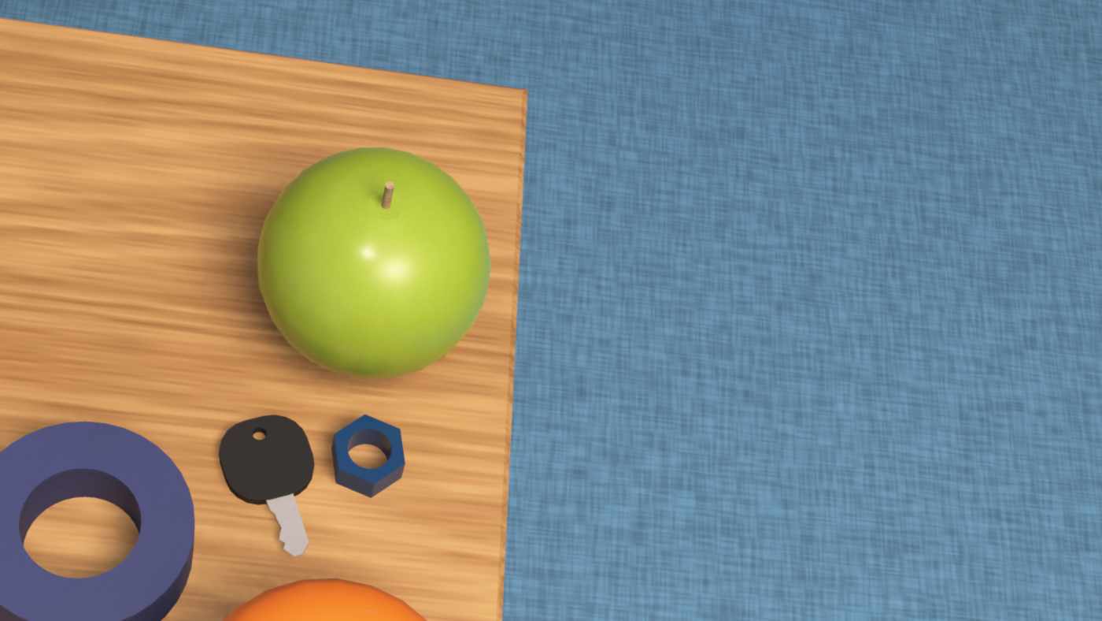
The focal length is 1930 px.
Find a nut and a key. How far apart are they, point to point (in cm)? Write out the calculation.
Nut: at (374, 436), depth ≈ 56.1 cm
Key: at (271, 472), depth ≈ 55.2 cm
Gap across the image ≈ 3.0 cm
Depth gap = 56.1 − 55.2 = 0.9 cm
Total distance = √(gap across the image² + depth gap²) = √(3.0² + 0.9²) = 3.1 cm
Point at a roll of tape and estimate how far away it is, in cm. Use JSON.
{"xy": [112, 479], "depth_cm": 52.8}
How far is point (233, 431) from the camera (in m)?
0.556
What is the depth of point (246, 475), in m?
0.550
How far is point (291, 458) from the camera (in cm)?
55.5
